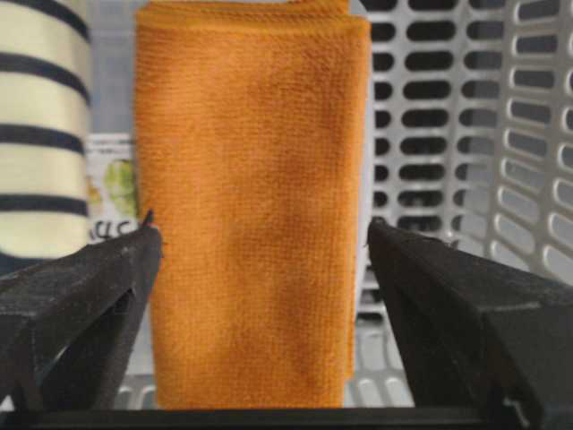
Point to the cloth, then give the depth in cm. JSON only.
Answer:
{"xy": [252, 206], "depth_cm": 18.0}

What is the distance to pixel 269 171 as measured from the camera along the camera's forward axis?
0.177 metres

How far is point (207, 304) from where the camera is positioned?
187 millimetres

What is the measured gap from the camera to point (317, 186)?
17.6 centimetres

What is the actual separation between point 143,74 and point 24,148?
3.9 cm

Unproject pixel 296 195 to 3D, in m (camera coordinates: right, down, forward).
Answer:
(0.006, -0.005, 0.177)

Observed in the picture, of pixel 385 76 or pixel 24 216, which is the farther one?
pixel 385 76

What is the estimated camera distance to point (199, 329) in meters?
0.189

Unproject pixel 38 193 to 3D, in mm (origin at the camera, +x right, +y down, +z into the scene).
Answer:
(-69, -5, 164)

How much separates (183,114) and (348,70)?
0.166 feet

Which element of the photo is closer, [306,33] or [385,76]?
[306,33]

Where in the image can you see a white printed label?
(112, 179)

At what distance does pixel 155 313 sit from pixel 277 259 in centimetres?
4.5

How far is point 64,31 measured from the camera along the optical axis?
16.9 cm

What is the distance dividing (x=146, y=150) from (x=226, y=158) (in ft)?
0.080

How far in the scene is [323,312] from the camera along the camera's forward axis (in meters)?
0.184

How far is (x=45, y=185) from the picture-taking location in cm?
16.5

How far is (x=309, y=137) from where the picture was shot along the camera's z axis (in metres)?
0.173
